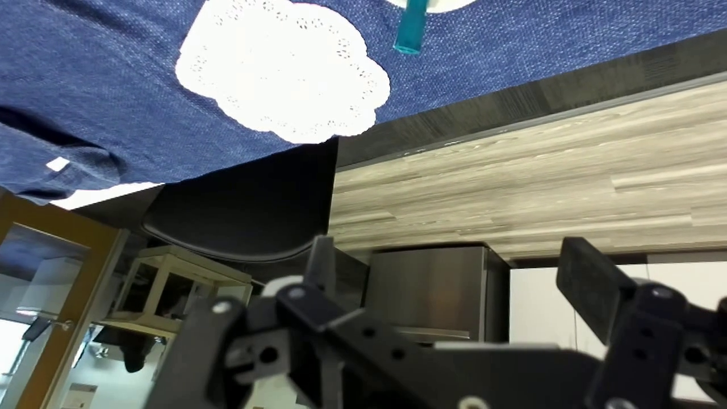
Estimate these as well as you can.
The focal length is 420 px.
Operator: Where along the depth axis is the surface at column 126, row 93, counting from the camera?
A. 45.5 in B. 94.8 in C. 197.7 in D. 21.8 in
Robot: D.
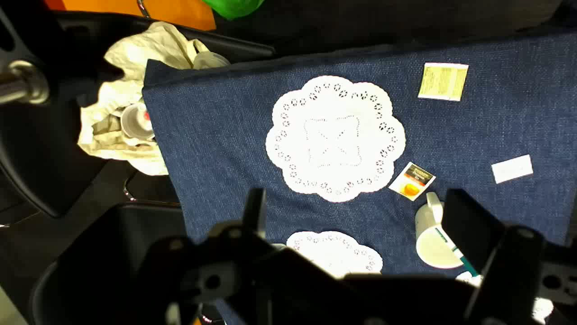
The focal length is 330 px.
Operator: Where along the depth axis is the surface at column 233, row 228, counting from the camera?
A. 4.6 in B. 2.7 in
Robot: A.
